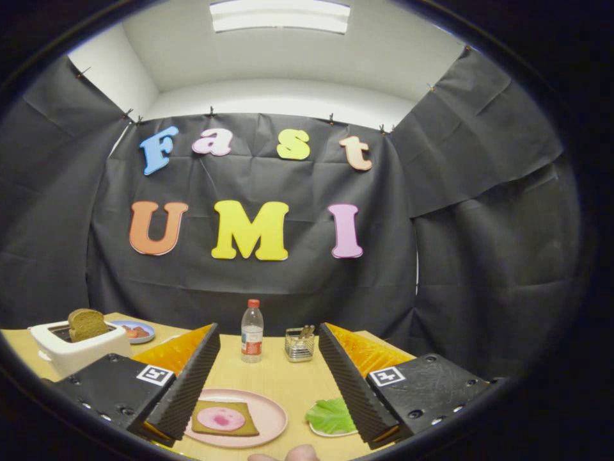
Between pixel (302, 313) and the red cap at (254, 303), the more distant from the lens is pixel (302, 313).
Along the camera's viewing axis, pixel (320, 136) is 114.8 centimeters out.
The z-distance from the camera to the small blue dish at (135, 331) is 42.8 centimeters.
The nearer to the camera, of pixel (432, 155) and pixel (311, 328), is pixel (311, 328).
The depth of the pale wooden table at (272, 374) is 39.9 centimeters.
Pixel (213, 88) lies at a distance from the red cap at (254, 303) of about 211.3 centimeters.
